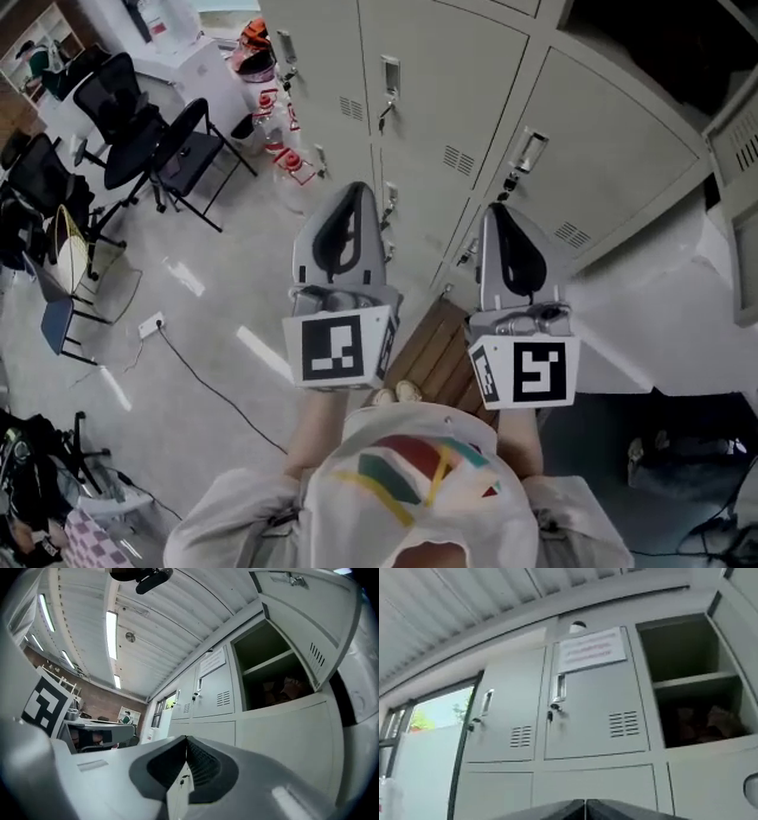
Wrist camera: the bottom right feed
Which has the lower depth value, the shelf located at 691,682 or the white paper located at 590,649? the shelf
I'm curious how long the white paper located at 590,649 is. 21.1 centimeters
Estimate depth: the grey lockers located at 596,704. 48.5 centimeters
